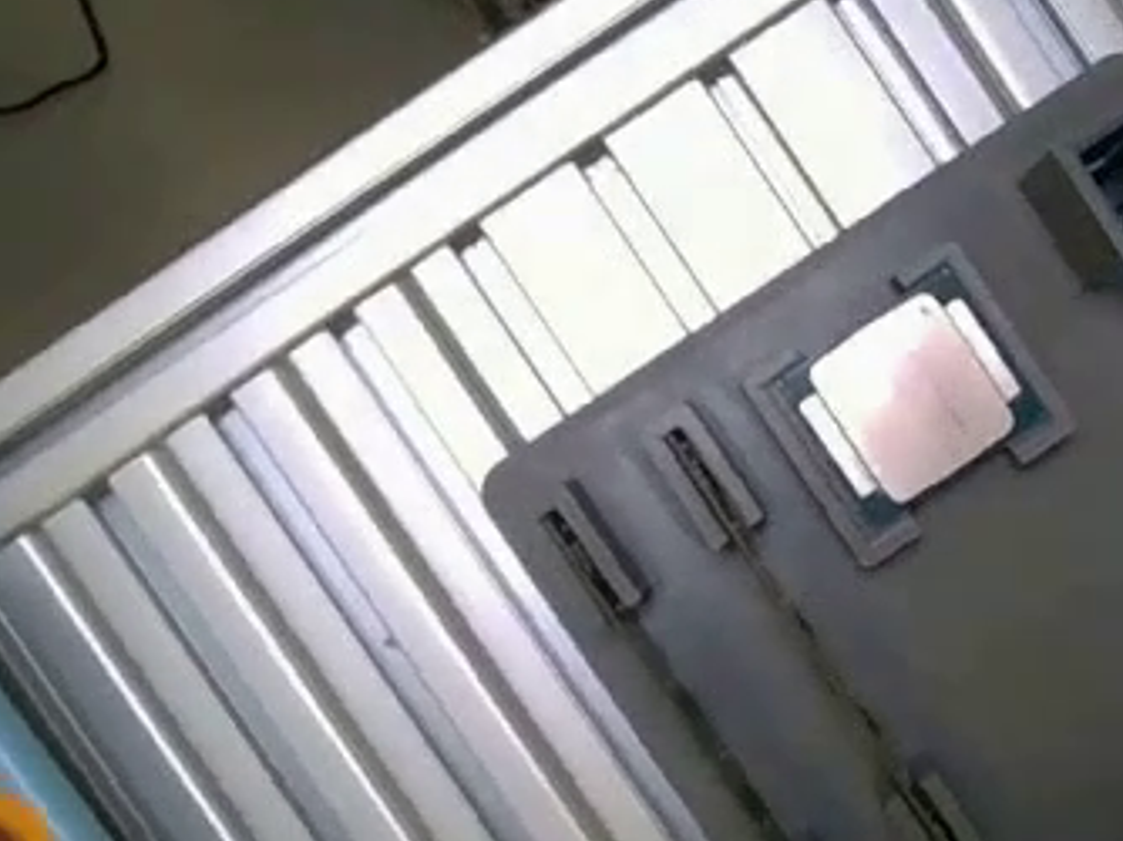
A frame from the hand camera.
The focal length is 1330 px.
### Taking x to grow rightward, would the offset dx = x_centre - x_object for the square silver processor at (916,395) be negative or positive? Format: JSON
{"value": "negative"}

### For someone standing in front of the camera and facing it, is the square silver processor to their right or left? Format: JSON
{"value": "left"}

